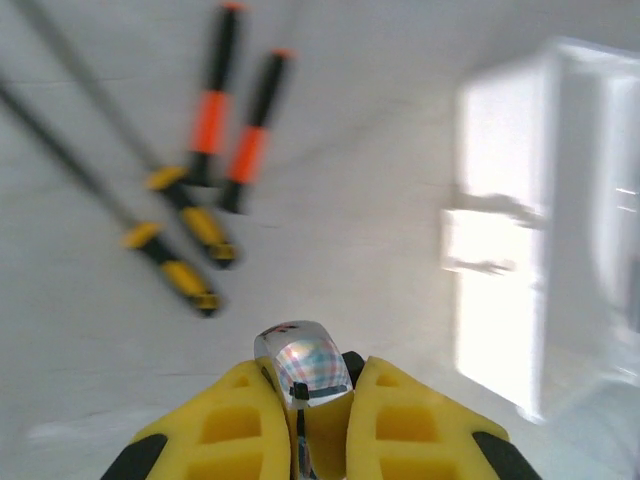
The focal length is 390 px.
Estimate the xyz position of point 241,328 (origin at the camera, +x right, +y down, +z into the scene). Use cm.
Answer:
(-4.4, 5.2, 23.5)

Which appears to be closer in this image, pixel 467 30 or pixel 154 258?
pixel 154 258

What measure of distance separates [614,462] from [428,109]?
0.596 metres

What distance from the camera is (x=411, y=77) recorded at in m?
0.275

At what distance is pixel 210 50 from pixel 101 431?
20.7 cm

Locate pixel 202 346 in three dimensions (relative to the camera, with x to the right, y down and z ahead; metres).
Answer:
(-0.064, 0.060, 0.224)

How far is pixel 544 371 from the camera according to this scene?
341 mm

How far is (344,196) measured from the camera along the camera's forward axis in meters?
0.260

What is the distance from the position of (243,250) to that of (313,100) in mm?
100

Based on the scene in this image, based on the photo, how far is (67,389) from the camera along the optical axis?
192 millimetres

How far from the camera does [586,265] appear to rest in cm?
35.9

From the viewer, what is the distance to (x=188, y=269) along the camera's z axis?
203mm

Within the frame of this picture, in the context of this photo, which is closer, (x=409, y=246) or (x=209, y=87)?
(x=209, y=87)

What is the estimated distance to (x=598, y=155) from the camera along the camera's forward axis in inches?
13.29

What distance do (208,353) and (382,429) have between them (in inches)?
6.95

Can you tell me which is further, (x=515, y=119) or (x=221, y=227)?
(x=515, y=119)

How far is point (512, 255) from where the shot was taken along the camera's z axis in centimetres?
26.8

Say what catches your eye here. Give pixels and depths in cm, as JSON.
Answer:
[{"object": "white case", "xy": [500, 301], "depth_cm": 28.6}]
